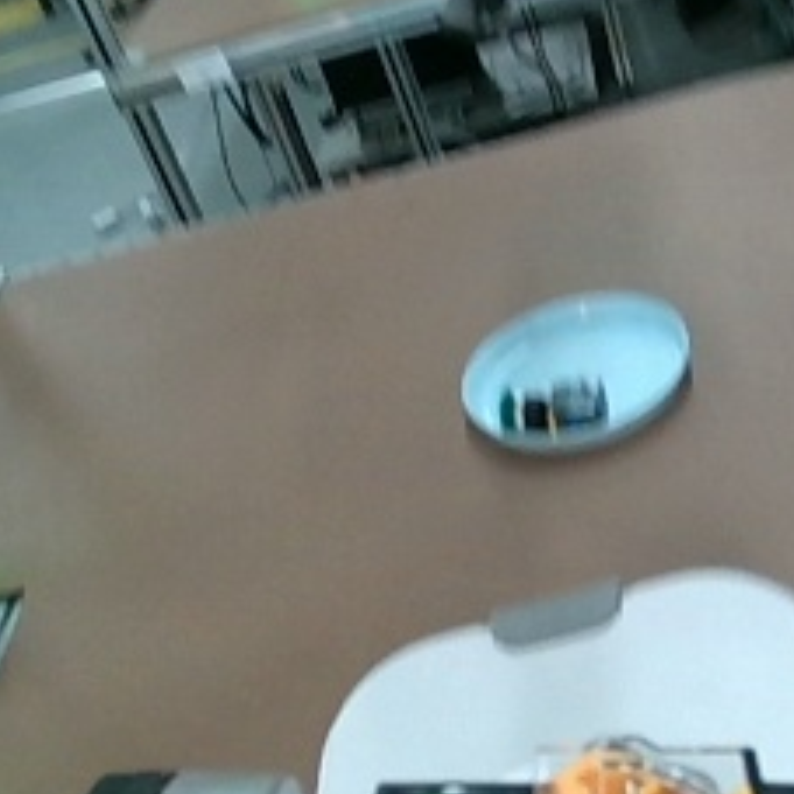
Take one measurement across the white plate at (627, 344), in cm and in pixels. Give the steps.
Real size ≈ 18.4 cm
Edges: (462, 401), (686, 345)
Size in the image = √((686 - 462)² + (401 - 345)²) = 231 px
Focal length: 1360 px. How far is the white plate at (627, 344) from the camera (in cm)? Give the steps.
Depth = focal length · real size / size in the image = 1360 · 18.4 / 231 = 108.3 cm
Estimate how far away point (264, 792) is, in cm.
14.0
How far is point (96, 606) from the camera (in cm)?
101.3
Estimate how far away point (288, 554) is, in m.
1.008
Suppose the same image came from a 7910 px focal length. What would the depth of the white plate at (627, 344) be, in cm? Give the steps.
Depth = focal length · real size / size in the image = 7910 · 18.4 / 231 = 630.1 cm
